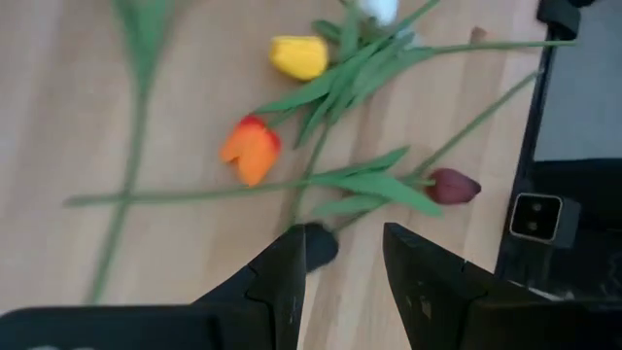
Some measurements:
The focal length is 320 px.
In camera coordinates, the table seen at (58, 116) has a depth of 0.22 m.
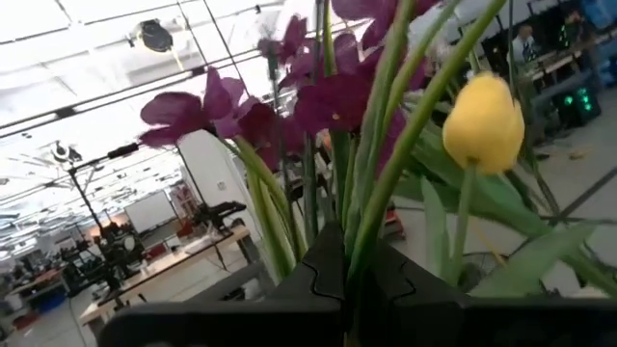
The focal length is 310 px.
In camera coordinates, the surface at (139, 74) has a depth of 3.66 m.
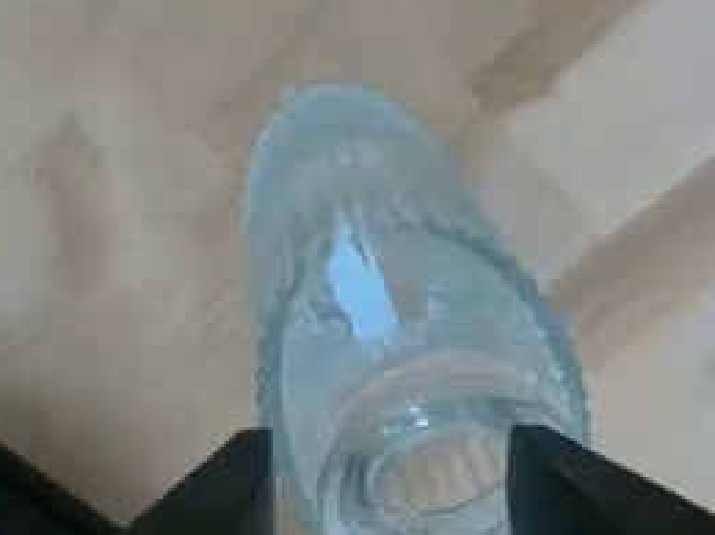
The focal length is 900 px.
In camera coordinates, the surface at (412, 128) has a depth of 0.17 m.
